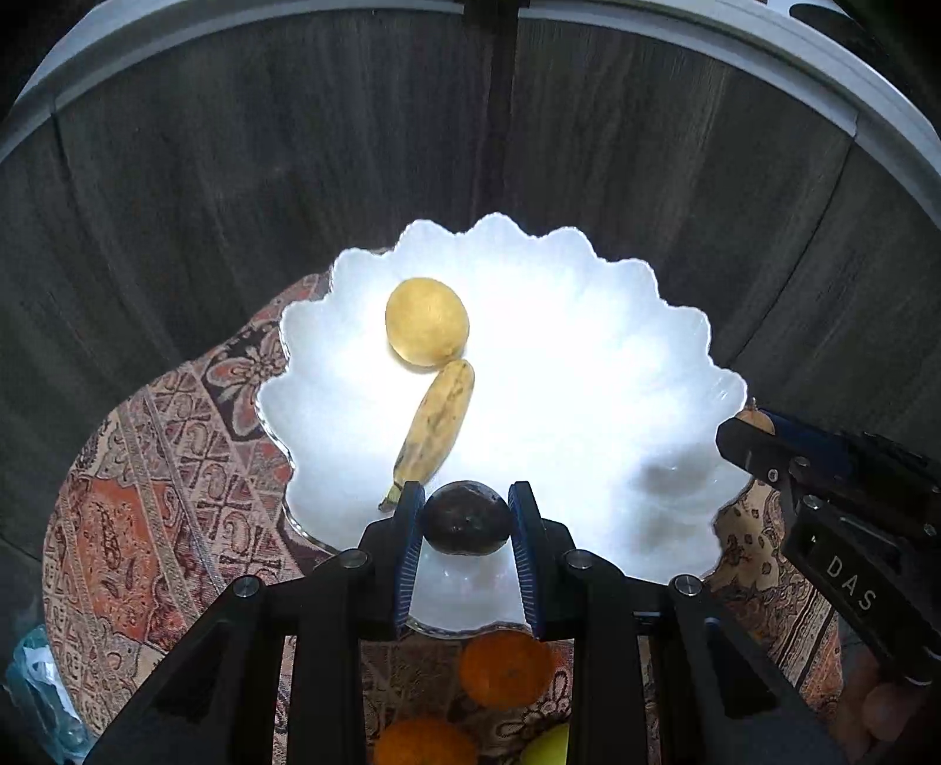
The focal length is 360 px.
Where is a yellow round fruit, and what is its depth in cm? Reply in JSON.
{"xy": [426, 319], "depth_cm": 21.7}
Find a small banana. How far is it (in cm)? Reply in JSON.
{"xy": [436, 423], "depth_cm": 19.3}
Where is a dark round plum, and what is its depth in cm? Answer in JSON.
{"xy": [465, 519], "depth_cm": 10.2}
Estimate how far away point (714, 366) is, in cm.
20.3
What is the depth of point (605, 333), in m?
0.266
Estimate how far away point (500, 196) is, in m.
0.417
